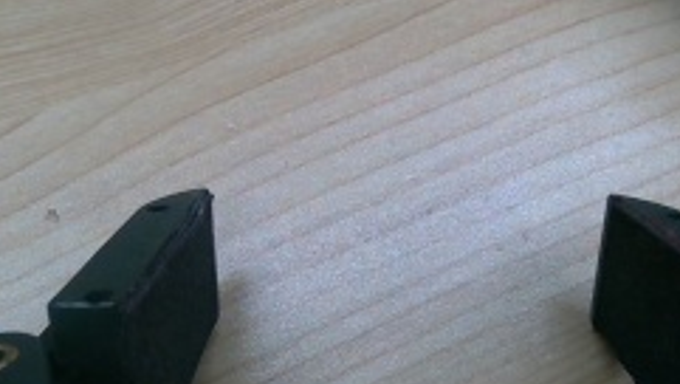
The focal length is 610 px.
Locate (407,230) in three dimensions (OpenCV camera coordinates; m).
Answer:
(0.013, 0.007, 0.116)

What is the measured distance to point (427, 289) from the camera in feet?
0.361

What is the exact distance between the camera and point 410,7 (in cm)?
14.4

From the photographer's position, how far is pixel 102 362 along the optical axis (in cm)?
6.4

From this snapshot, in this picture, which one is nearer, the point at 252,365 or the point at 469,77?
the point at 252,365

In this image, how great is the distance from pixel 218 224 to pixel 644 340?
0.245 ft

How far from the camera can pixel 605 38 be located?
139 millimetres

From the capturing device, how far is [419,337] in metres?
0.106

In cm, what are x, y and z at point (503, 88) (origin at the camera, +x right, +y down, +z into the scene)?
(3.5, -2.2, 13.2)

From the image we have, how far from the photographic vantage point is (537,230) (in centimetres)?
11.6

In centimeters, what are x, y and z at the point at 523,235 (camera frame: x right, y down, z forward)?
(3.5, 0.8, 11.5)

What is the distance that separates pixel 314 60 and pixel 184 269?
2.79 inches

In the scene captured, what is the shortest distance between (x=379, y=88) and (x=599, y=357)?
68 millimetres

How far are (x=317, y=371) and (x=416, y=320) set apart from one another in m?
0.019

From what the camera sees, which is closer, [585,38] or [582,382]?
[582,382]

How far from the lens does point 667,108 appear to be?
129 mm

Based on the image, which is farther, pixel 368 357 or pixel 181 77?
pixel 181 77

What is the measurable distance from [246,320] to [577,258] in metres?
0.061

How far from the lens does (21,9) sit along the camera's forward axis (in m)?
0.144

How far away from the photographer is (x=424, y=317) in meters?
0.107
